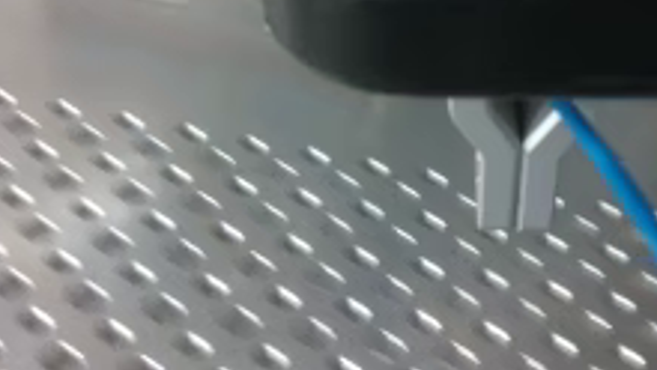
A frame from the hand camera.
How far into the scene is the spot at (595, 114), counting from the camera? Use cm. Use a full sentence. The spot at (595, 114) sits 33.5 cm from the camera.
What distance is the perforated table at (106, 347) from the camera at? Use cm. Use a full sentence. From the viewpoint of this photo, the perforated table at (106, 347) is 24.4 cm away.
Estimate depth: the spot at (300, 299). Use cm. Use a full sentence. From the lens, the spot at (300, 299) is about 26.0 cm away.
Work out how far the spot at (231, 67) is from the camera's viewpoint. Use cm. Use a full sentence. The distance from the camera to the spot at (231, 67) comes out to 33.1 cm.
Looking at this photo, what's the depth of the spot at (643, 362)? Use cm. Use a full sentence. Relative to the camera, the spot at (643, 362) sits at a depth of 25.4 cm.
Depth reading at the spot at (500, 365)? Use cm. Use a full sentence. The spot at (500, 365) sits 25.0 cm from the camera.
